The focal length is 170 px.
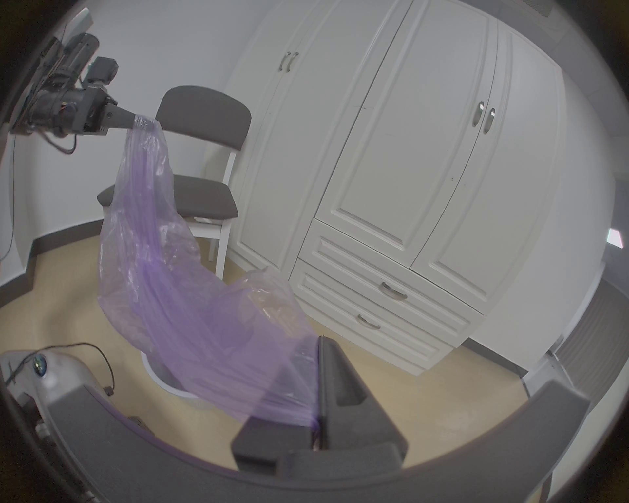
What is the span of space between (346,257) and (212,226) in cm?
46.0

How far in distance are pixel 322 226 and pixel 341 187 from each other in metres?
0.16

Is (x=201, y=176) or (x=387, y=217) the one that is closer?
(x=387, y=217)

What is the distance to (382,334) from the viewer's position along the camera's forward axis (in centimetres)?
65.9

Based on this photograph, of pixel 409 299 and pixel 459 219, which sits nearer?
pixel 459 219

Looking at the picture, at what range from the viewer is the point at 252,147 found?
65.9 cm

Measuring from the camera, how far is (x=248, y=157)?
2.226 feet

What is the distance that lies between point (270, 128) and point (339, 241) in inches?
21.77

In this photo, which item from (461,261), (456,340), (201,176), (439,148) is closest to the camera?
(439,148)

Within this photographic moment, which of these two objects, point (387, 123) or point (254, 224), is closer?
point (387, 123)

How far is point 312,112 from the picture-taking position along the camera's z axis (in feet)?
1.73

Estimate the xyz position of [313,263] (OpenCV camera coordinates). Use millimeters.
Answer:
(-5, 45, 691)

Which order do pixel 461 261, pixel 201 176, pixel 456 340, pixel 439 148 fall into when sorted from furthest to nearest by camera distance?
pixel 201 176
pixel 456 340
pixel 461 261
pixel 439 148

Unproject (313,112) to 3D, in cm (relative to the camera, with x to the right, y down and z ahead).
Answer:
(-0.5, -52.2, 52.8)

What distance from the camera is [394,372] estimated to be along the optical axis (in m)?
0.65

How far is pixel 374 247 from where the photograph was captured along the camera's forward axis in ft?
1.91

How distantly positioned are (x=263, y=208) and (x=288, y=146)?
281mm

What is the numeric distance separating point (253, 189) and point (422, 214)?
685mm

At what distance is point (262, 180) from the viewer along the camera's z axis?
683 millimetres

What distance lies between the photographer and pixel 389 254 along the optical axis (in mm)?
569

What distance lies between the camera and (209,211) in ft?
1.24

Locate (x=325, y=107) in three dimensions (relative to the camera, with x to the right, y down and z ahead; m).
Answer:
(0.041, -0.528, 0.507)

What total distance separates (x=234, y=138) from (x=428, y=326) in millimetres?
1097
